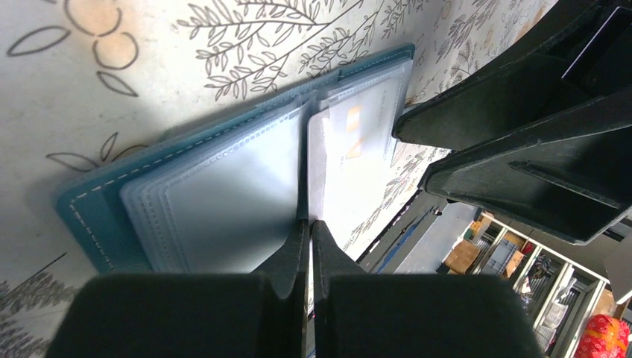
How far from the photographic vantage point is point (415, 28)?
0.158 meters

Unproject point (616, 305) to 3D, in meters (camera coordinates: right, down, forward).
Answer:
(3.182, 1.307, 3.381)

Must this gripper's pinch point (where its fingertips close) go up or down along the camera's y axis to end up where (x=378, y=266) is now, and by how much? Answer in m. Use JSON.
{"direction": "down", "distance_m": 0.068}

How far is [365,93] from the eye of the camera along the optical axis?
0.455ft

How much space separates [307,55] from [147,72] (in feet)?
0.182

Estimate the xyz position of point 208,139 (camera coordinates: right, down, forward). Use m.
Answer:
(-0.032, -0.013, 0.095)

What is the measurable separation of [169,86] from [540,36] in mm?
169

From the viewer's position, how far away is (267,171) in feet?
0.379

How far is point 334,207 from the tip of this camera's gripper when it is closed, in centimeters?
2.6

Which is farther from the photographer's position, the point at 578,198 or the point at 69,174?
the point at 578,198

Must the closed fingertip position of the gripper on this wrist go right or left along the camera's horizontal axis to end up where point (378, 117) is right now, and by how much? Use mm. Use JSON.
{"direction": "right", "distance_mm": 33}

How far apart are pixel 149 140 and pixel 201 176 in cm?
1.7

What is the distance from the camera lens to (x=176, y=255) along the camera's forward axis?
0.325 ft

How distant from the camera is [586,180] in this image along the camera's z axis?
0.133 meters

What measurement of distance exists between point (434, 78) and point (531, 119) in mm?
62

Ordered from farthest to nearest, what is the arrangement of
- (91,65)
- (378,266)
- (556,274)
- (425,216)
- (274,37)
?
(556,274), (425,216), (378,266), (274,37), (91,65)

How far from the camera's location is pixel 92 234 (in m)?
0.082

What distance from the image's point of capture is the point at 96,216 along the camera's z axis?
8.0 centimetres

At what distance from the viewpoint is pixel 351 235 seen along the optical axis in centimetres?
22.8

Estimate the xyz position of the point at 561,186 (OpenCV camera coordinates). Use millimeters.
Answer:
(101, 2, 131)

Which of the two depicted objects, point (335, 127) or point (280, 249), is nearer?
point (280, 249)

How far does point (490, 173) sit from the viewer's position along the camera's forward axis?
0.132 metres

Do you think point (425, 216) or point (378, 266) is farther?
point (425, 216)

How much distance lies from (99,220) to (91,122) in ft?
0.084

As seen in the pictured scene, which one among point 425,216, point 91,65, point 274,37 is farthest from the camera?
point 425,216

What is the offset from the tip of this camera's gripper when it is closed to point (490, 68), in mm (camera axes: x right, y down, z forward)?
(89, -75, 10)
